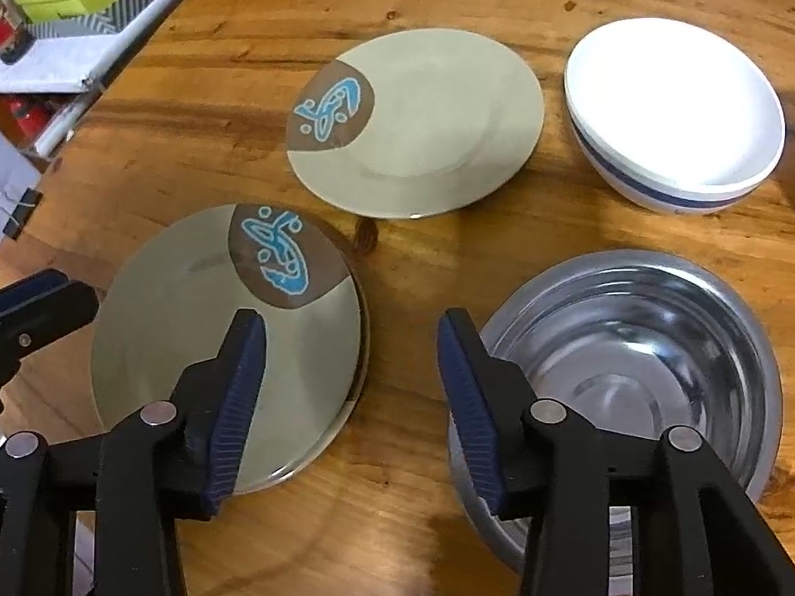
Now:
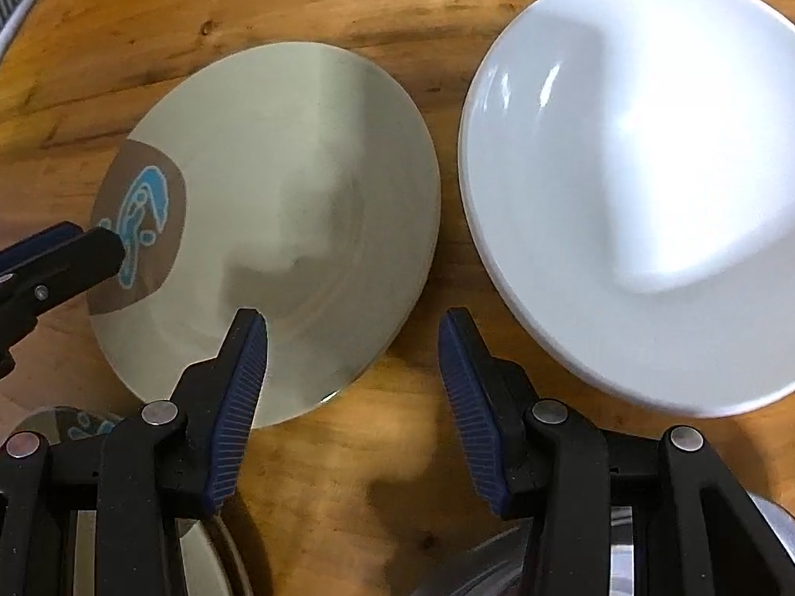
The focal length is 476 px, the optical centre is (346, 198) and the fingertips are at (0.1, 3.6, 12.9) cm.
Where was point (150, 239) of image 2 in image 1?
[343, 119]
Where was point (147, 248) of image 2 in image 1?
[339, 124]
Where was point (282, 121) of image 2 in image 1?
[450, 72]
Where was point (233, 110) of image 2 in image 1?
[417, 59]
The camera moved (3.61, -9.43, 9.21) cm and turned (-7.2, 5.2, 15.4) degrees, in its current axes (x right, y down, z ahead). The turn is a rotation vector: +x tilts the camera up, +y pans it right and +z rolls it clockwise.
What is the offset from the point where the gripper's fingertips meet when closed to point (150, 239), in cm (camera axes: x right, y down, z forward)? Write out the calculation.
In image 1: (343, 119)
Lens distortion: small
With the camera's turn undone = (343, 119) rotated by (7.2, -5.2, -15.4) degrees = (270, 66)
Shift in y = 66 − 239 = -173 px
Pixels from centre = 66 − 198 = -132 px
Depth = (focal length × move down − pixels from centre × move ahead) ÷ shift = (476 × (-9.43) − (-132) × 9.21) ÷ (-173) = (-4488.68 − (-1215.72)) ÷ (-173) = -3272.96 ÷ (-173) = 18.9 cm
Right of the camera ≈ -8.3 cm
Down from the camera ≈ 1.8 cm
From the fingertips = (right, down, depth) − fingertips = (-8.3, 1.8, 18.9) − (0.1, 3.6, 12.9) = (-8.4, -1.8, 6.0) cm
Would the fingertips close on that exact spot? no
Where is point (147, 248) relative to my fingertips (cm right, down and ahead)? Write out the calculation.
In image 1: (339, 124)
Lens distortion: small
With the camera's turn undone = (339, 124) rotated by (7.2, -5.2, -15.4) degrees = (267, 72)
Shift in y = 72 − 248 = -176 px
Pixels from centre = 72 − 198 = -126 px
Depth = (focal length × move down − pixels from centre × move ahead) ÷ shift = (476 × (-9.43) − (-126) × 9.21) ÷ (-176) = (-4488.68 − (-1160.46)) ÷ (-176) = -3328.22 ÷ (-176) = 18.9 cm
Right of the camera ≈ -8.5 cm
Down from the camera ≈ 2.2 cm
From the fingertips = (right, down, depth) − fingertips = (-8.5, 2.2, 18.9) − (0.1, 3.6, 12.9) = (-8.6, -1.4, 6.0) cm
Would the fingertips close on that exact spot? no
